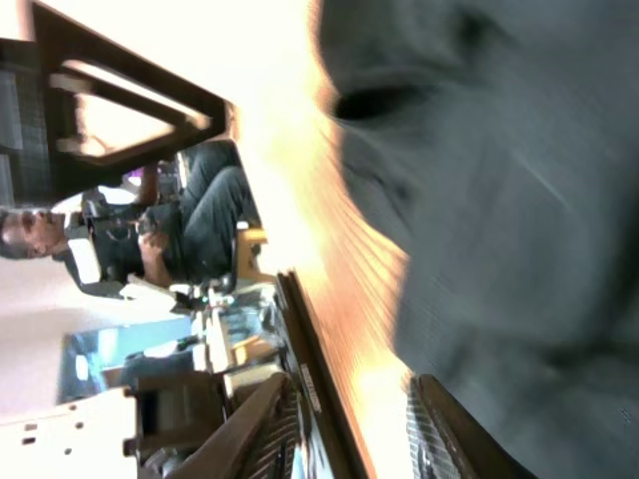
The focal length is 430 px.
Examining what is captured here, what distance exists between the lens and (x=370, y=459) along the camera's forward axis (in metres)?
0.323

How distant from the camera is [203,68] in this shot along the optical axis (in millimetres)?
744

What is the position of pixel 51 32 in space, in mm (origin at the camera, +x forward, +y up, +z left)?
(143, 66, 85)

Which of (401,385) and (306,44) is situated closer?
(401,385)

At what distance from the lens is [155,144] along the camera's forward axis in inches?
6.75

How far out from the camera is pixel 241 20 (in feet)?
2.065

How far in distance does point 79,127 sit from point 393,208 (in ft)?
0.453

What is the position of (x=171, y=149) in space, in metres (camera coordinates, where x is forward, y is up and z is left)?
(0.175, 0.036, 0.058)

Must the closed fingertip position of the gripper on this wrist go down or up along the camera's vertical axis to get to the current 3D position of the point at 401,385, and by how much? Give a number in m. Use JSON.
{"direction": "down", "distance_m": 0.057}

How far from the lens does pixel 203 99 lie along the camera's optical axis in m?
0.181

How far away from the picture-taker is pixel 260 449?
7.2 centimetres

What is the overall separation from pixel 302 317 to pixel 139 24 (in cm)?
54.9

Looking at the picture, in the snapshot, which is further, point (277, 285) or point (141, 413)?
point (277, 285)

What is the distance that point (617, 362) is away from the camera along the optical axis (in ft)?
0.421

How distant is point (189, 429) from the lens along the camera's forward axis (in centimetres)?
34.5

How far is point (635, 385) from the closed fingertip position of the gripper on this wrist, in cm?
9.5

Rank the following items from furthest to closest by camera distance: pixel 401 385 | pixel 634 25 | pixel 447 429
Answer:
1. pixel 401 385
2. pixel 634 25
3. pixel 447 429

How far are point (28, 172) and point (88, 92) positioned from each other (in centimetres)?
3.4

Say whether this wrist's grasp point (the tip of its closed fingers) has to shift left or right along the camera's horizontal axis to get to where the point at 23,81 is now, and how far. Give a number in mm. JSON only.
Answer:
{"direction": "left", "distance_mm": 99}

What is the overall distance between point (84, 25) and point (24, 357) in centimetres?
415.2

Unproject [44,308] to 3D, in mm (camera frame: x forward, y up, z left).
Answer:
(3540, -541, 2157)

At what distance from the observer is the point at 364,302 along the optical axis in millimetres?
310

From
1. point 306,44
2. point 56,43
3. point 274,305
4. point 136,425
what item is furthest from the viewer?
point 274,305

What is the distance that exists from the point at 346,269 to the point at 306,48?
7.84 inches

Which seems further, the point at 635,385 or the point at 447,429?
the point at 635,385

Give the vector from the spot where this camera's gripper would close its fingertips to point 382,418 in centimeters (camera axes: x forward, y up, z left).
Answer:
(20.2, -9.0, -3.8)
